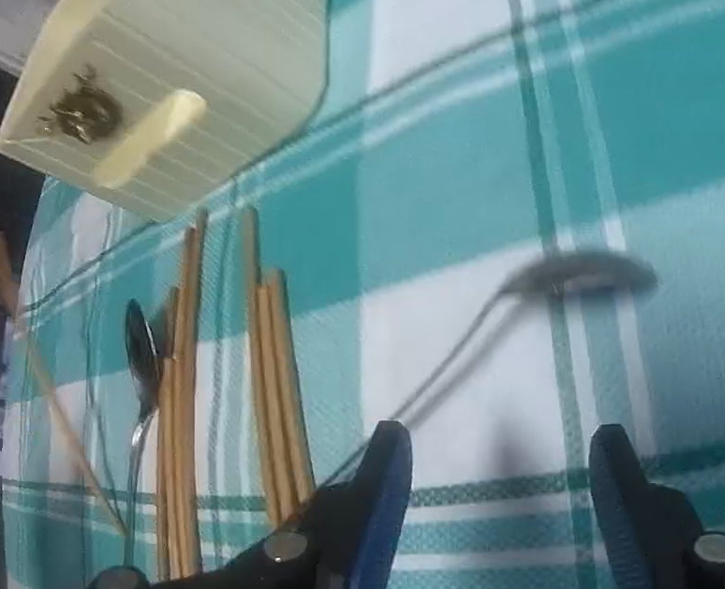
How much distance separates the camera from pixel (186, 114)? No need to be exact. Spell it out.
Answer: Twenty-six centimetres.
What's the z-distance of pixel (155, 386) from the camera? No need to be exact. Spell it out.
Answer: Thirty centimetres.
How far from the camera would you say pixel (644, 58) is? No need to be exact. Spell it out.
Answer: Seventeen centimetres.
